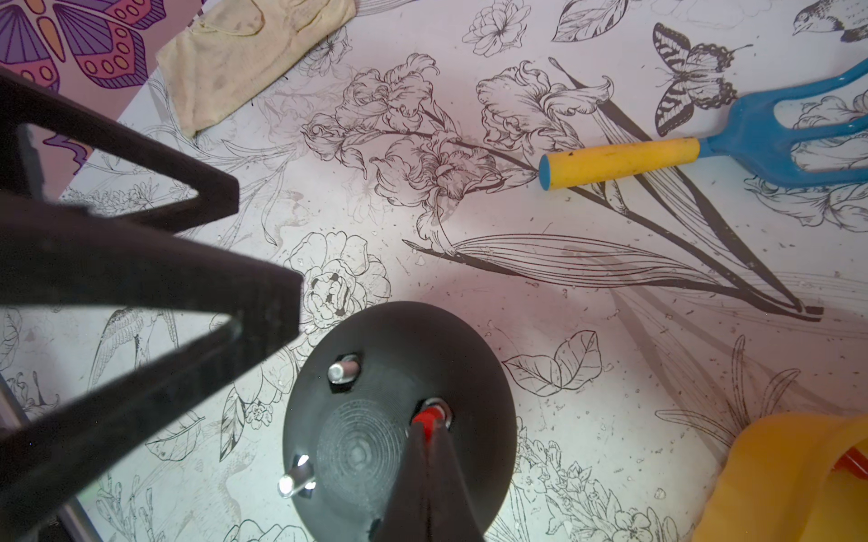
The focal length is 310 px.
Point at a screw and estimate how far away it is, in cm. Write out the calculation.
Location: (345, 369)
Edge pixels: (327, 375), (359, 365)
Span in pixels = sqrt((359 - 327)^2 + (375 - 365)^2) = 34 px
True span: about 1.2 cm
Distance = focal length * true span / span in pixels = 310 * 1.2 / 34 = 10.9 cm
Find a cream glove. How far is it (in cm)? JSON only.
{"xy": [245, 42], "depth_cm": 33.8}
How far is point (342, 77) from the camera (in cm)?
30.6
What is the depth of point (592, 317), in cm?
21.4
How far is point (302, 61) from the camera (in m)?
0.32
